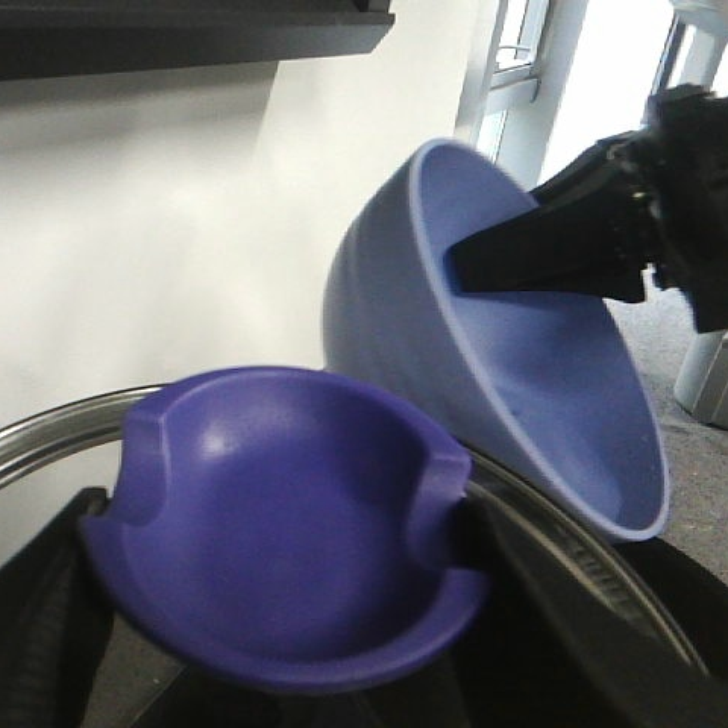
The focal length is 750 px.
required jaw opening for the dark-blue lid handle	6 centimetres.
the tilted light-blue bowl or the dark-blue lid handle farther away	The tilted light-blue bowl.
